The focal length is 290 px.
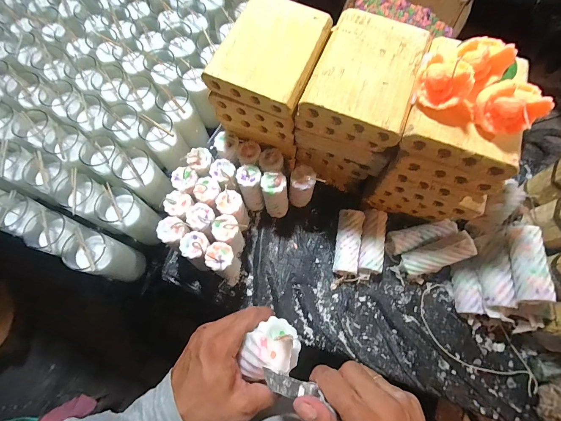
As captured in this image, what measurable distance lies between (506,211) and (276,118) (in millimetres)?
548

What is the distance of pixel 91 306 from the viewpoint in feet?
4.356

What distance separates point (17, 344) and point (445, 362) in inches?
58.94

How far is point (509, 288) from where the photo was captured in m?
0.530

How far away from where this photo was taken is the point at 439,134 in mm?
411

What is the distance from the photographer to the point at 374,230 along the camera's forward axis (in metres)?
0.631

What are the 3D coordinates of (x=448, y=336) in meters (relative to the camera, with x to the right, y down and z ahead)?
(0.346, 0.259, 0.593)

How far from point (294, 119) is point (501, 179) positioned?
331mm

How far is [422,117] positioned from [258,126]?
0.948 ft

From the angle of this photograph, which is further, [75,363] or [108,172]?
[75,363]

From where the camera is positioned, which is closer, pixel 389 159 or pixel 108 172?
pixel 389 159

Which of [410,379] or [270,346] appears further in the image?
[410,379]

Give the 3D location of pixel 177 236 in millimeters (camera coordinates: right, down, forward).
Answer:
(-194, 48, 541)

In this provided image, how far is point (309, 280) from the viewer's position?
637mm

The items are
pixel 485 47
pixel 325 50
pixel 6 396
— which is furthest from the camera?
pixel 6 396

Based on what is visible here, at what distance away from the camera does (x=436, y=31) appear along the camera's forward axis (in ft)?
3.983

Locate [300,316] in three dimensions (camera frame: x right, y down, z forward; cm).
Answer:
(4.3, 22.4, 60.9)

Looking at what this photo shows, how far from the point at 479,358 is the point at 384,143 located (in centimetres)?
48.0

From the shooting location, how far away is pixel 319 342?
589mm

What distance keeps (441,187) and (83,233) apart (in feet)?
2.065

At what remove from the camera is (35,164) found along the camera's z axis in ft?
1.844

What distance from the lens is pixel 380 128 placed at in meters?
0.424

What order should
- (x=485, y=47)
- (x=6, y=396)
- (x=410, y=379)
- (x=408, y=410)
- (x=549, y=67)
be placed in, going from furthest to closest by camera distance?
(x=549, y=67)
(x=6, y=396)
(x=410, y=379)
(x=485, y=47)
(x=408, y=410)
